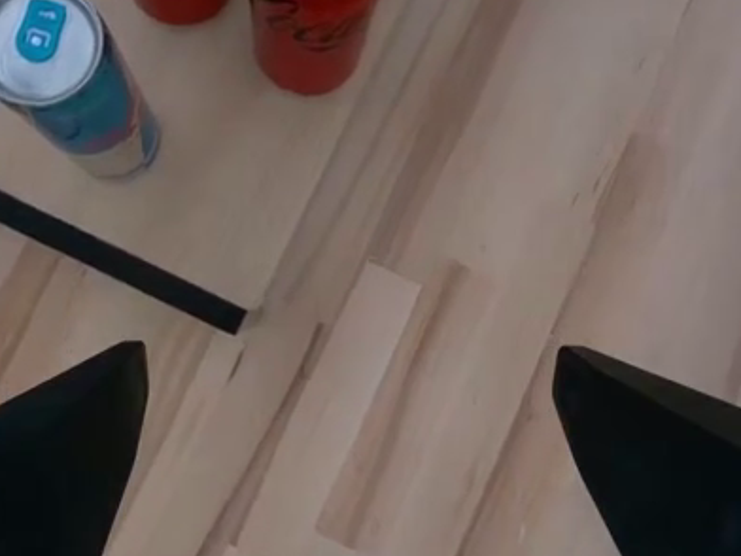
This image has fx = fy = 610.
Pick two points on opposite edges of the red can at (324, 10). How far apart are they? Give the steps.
Real size ≈ 5.7 cm
Edge pixels: (252, 10), (373, 10)
Apparent size = 373 − 252 = 121 px
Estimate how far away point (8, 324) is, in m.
0.40
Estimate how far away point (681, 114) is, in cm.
43.4
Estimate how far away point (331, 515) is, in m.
0.40
